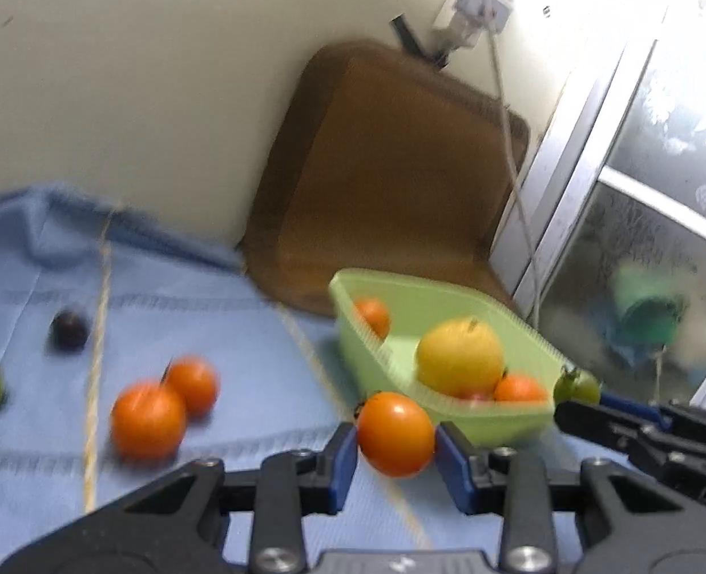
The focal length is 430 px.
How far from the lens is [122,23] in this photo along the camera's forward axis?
0.296 meters

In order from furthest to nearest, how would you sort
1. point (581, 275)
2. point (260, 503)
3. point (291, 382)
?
point (581, 275), point (291, 382), point (260, 503)

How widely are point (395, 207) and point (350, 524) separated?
0.407 meters

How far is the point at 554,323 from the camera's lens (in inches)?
25.63

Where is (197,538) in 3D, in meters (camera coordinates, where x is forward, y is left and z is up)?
(0.061, 0.028, -0.042)

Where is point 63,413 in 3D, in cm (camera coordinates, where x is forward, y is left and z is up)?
(18.8, 16.3, -6.3)

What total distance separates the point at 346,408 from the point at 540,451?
0.155 m

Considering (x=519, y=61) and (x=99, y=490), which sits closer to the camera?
(x=99, y=490)

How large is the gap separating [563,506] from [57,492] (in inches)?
8.10

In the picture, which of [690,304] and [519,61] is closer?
[690,304]

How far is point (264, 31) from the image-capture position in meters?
0.366

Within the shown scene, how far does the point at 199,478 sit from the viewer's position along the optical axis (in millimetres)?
86

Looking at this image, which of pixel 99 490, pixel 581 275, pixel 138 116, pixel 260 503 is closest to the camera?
pixel 260 503

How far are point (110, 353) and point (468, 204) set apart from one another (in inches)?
19.56

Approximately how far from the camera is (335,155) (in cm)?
45.1

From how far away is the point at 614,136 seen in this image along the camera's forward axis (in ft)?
1.806

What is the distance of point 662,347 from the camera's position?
0.491 m

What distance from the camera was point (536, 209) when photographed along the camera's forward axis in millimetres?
628

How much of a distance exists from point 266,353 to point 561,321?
52.3cm

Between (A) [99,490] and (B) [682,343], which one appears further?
(B) [682,343]

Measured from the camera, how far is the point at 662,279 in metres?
0.495

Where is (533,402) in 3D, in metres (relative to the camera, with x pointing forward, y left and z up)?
(0.264, -0.123, -0.078)

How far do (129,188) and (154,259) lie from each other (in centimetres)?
8.7
